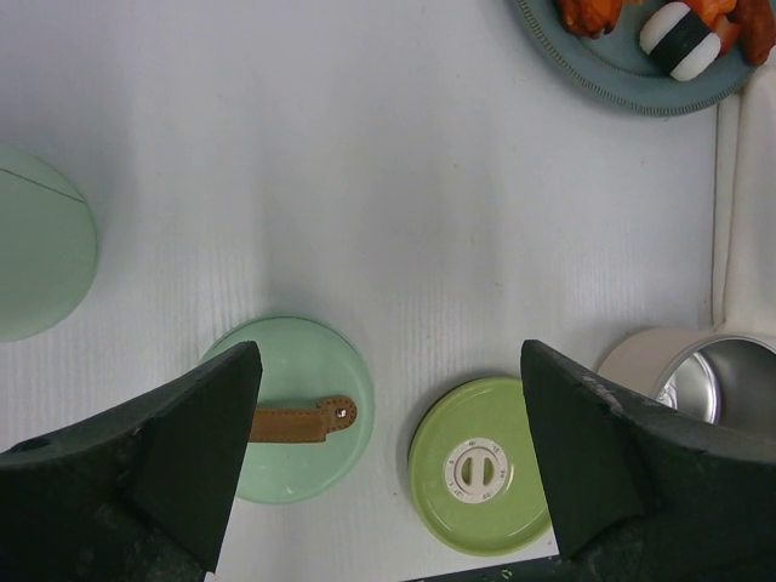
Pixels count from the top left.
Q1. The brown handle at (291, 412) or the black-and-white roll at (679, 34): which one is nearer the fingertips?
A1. the brown handle

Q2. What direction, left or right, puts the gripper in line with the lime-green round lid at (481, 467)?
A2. right

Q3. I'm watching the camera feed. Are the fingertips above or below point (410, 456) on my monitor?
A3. above

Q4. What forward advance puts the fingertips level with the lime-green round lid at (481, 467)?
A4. about 1.0 inches

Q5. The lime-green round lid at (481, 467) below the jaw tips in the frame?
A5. yes

